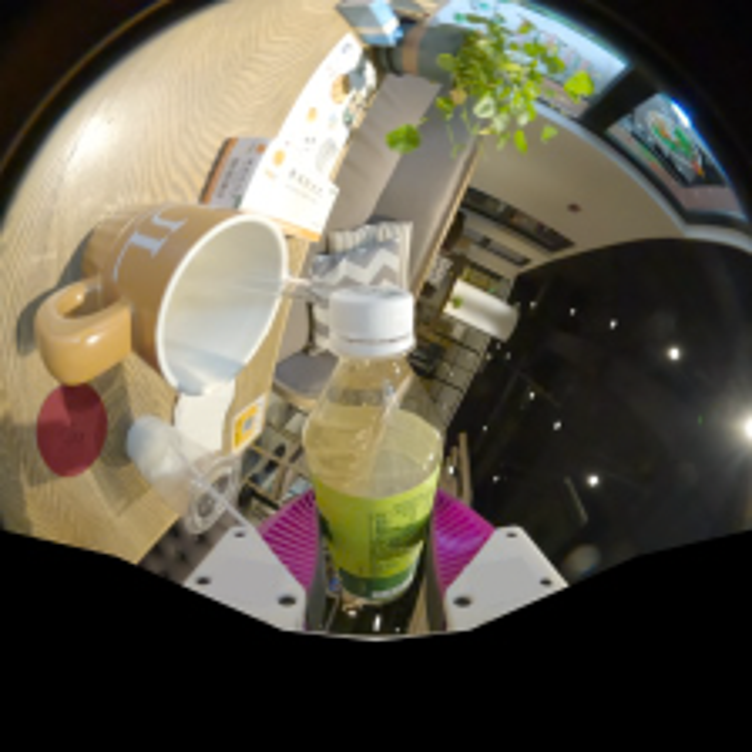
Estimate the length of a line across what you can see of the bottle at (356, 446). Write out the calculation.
Actual size ~ 4.7 cm
Edges: (303, 446), (441, 446)
Size in the image = 441 - 303 = 138 px
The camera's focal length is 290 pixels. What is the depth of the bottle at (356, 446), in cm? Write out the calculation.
Distance = focal length * actual size / size in the image = 290 * 4.7 / 138 = 9.9 cm
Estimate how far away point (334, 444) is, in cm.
9.2
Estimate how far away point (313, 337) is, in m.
1.147
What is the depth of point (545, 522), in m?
2.438
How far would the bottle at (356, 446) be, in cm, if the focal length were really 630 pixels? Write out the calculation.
Distance = focal length * actual size / size in the image = 630 * 4.7 / 138 = 21.5 cm
